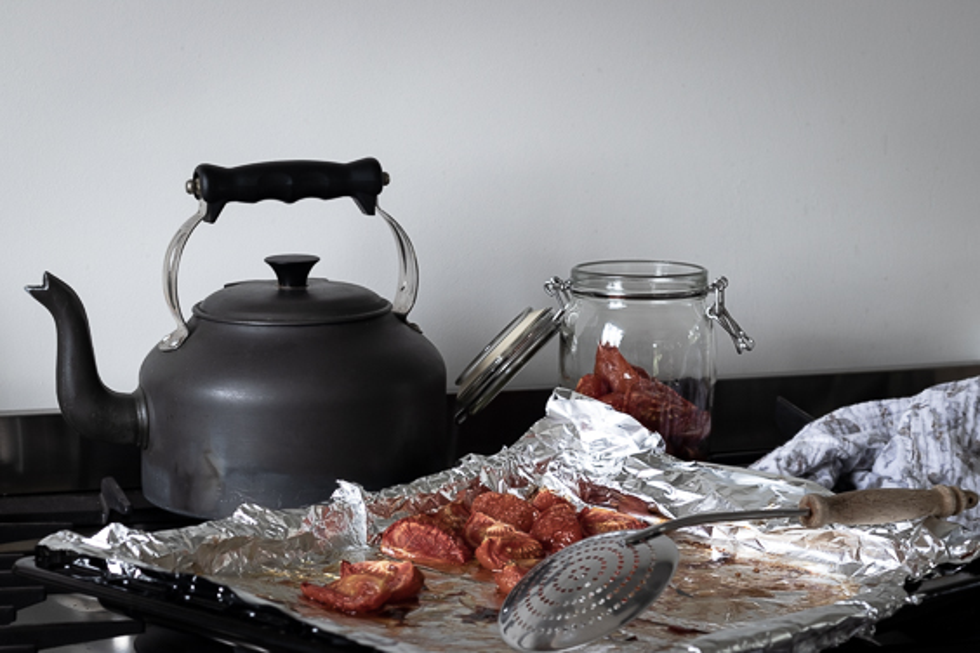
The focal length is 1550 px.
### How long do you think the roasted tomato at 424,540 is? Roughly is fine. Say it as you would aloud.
Six centimetres

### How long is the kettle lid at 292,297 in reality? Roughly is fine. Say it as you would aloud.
Thirteen centimetres

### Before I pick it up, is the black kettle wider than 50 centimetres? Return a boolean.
False

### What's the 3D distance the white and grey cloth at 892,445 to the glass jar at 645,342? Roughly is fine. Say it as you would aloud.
Nineteen centimetres

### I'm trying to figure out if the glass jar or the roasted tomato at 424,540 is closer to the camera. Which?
The roasted tomato

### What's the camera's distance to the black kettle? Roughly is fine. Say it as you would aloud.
One hundred one centimetres

